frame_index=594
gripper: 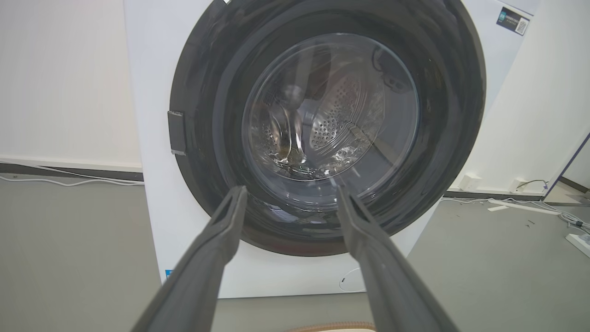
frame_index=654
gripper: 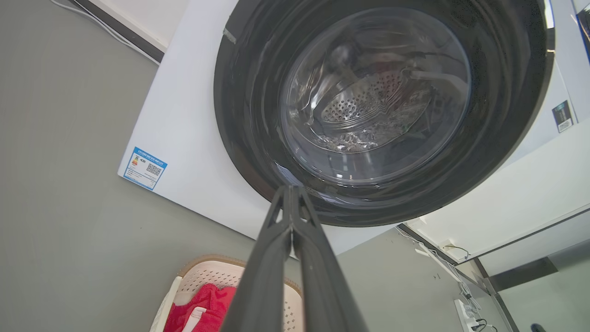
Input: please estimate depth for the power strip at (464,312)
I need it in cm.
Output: Approximately 114.5 cm.
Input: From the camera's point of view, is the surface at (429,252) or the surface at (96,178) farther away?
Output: The surface at (429,252).
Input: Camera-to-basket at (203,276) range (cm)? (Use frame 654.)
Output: Approximately 39.8 cm.
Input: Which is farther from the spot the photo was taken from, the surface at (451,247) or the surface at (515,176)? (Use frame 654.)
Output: The surface at (451,247).
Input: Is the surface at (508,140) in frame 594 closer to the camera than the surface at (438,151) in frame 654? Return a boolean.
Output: False
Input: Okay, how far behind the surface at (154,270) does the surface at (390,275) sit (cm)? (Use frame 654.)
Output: Approximately 47.8 cm.
